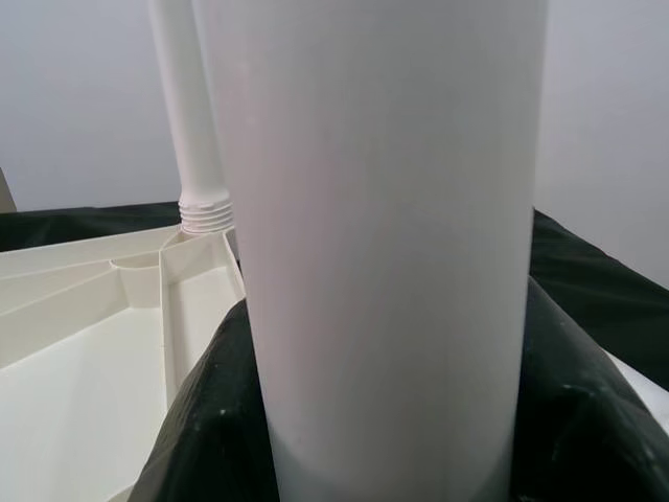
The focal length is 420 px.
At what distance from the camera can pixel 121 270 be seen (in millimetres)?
309

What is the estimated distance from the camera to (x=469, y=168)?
0.056m

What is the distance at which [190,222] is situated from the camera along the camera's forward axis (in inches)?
13.38

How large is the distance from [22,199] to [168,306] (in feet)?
1.326

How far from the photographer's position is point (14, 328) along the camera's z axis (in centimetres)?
24.8

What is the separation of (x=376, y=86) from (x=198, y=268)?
30.2 cm

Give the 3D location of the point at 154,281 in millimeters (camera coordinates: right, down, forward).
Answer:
(-133, 27, 310)

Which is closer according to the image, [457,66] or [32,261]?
[457,66]

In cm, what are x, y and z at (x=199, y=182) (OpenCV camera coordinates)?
(-10.9, -5.0, 33.8)

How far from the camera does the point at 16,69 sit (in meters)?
0.500

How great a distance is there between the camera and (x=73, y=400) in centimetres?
21.3

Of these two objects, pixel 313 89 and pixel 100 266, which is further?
pixel 100 266

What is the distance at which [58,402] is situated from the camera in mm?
211

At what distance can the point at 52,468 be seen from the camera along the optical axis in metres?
0.175

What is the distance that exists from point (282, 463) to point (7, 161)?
0.640 m

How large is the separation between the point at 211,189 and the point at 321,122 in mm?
303

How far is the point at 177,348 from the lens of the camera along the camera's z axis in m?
0.251

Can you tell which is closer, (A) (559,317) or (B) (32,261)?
(A) (559,317)

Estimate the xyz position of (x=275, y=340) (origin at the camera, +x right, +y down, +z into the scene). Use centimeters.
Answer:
(-0.8, 1.3, 5.6)

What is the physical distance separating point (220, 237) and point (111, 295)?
87 millimetres

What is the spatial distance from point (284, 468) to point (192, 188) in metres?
0.309
